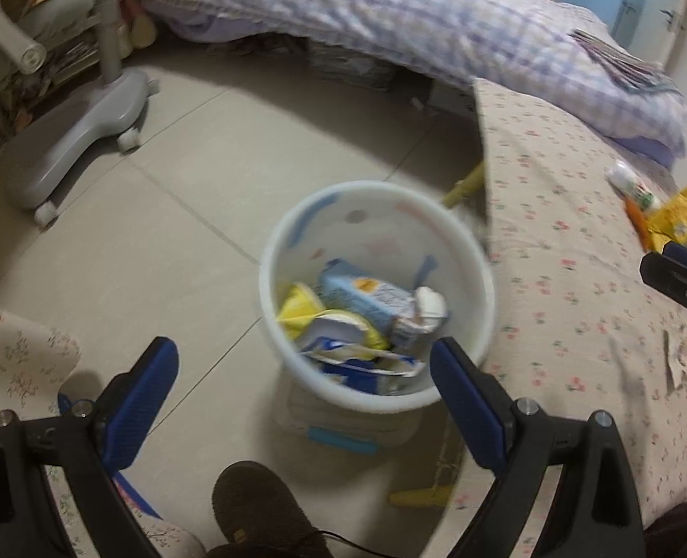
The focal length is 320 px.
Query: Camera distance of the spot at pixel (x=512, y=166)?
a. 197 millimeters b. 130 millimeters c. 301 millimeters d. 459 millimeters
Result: c. 301 millimeters
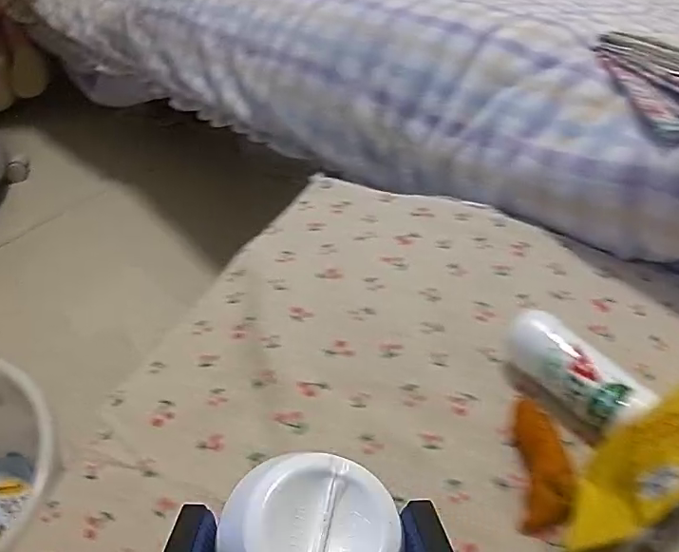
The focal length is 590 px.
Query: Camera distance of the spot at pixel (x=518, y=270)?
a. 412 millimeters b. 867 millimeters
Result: a. 412 millimeters
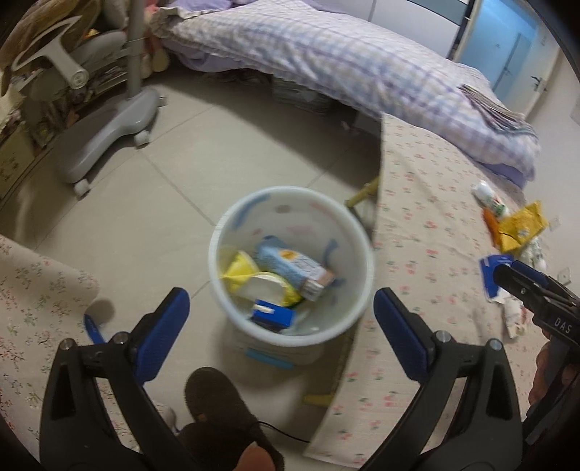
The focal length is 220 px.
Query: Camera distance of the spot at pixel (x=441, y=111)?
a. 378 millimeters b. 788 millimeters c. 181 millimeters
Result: a. 378 millimeters
